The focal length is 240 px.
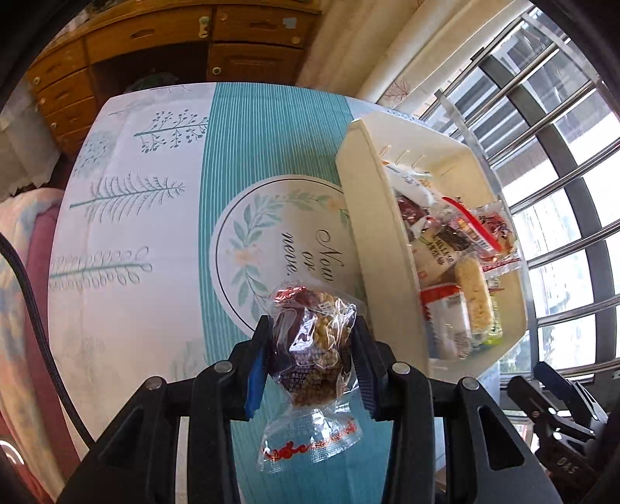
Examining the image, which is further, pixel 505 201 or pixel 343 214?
pixel 505 201

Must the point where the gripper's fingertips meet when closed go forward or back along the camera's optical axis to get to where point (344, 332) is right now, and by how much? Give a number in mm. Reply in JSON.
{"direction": "back", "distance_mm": 28}

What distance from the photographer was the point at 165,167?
0.230 metres

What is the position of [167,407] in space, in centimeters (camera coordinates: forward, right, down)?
(6.0, -4.8, 4.9)

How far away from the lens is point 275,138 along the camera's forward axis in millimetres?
288

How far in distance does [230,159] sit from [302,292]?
22.6 cm

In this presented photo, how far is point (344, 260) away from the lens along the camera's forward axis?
10.54 inches

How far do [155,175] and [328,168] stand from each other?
0.220 meters

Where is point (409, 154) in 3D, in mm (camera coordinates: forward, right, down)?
(324, 158, -171)

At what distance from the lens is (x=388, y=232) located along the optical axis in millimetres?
206

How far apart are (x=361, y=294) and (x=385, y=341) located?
0.062 meters

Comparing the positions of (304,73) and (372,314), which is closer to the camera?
(372,314)

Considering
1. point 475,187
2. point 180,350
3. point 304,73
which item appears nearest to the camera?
point 180,350

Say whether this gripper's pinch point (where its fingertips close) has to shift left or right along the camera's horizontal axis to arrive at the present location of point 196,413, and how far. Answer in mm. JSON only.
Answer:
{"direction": "left", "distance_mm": 33}

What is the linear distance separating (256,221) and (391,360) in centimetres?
20.3

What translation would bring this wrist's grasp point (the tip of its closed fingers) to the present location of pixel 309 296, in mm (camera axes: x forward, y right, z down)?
(-25, 1, -20)

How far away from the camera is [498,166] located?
0.372 metres

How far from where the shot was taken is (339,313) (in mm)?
104

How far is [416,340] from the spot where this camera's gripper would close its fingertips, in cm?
10.4

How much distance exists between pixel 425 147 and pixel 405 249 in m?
0.233

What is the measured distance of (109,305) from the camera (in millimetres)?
173

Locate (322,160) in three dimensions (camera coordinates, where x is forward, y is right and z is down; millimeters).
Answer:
(301, 19, -138)

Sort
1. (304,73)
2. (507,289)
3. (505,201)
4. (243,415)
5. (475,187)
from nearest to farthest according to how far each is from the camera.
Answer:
1. (243,415)
2. (507,289)
3. (475,187)
4. (505,201)
5. (304,73)

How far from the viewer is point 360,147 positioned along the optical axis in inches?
9.03

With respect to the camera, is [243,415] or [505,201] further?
[505,201]

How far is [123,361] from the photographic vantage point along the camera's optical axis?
6.44 inches

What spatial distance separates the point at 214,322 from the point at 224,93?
0.334 meters
